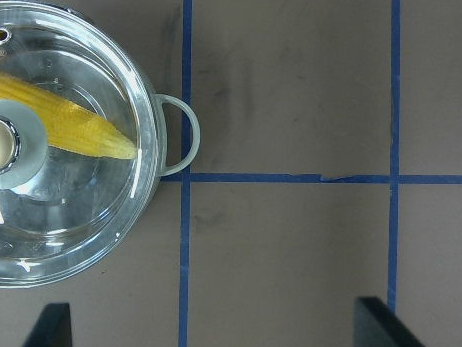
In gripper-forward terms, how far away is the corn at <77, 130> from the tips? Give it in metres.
0.277
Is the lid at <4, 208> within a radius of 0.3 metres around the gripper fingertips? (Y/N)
N
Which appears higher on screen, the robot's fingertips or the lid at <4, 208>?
the lid at <4, 208>
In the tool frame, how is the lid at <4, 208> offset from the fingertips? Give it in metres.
0.186 left, 0.043 down and 0.310 forward
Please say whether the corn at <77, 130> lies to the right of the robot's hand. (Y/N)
N
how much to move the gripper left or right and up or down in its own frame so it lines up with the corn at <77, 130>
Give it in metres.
0.103 left and 0.040 up
